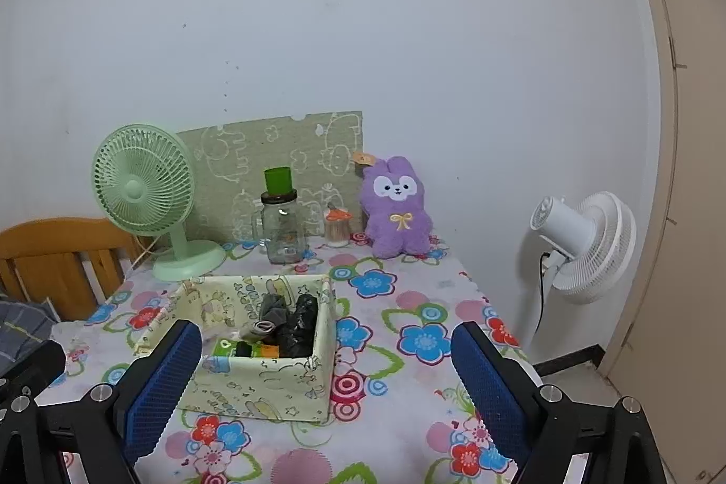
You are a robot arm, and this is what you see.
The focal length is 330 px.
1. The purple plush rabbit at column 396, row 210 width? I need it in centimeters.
~12.7 cm
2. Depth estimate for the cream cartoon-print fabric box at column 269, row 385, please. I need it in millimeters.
~282 mm
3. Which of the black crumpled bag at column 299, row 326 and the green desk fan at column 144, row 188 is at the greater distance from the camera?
the green desk fan
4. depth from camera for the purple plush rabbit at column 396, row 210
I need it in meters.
~0.636 m
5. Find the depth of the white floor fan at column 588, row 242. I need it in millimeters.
~579 mm
